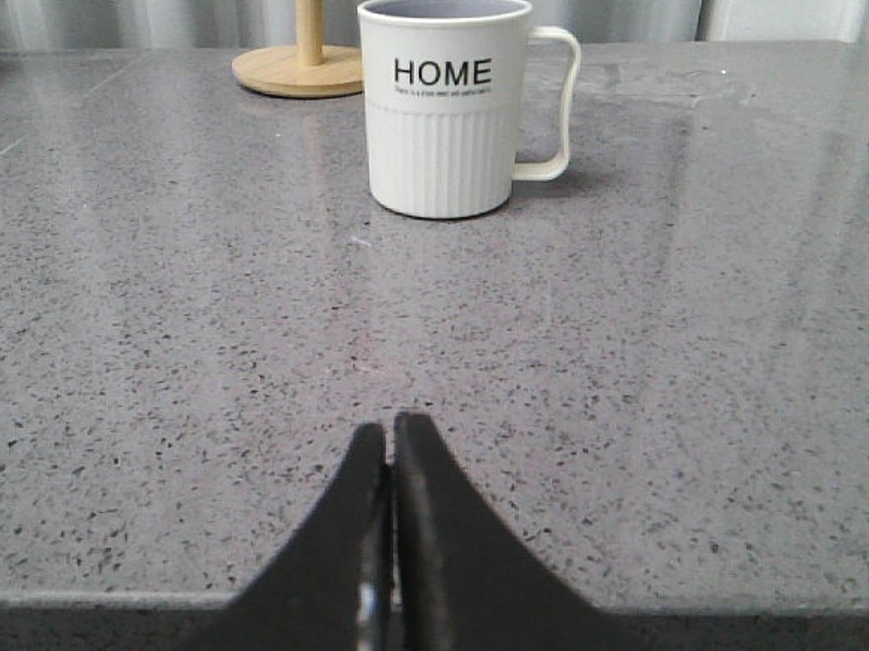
Tell me the sideways distance I'd have to cover to line up with the cup at pixel column 446, row 107. Best guess: 2.5 centimetres right.
By how much should the gripper move forward to bring its tips level with the cup at pixel column 446, row 107? The cup at pixel column 446, row 107: 23.1 centimetres.
